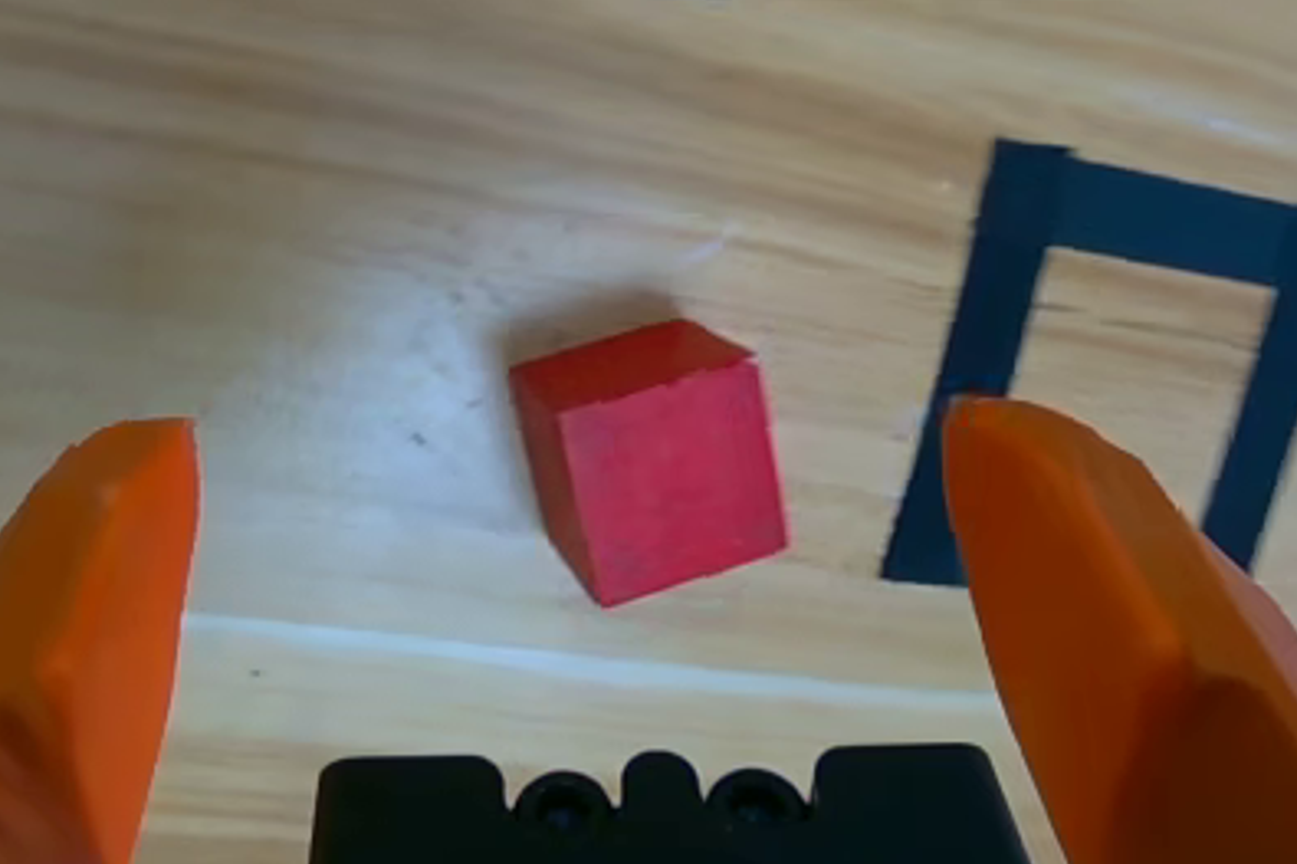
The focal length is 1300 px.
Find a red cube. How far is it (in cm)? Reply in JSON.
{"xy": [645, 425], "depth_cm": 23.7}
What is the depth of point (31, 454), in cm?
25.6
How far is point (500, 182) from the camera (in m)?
0.26
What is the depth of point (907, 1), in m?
0.27
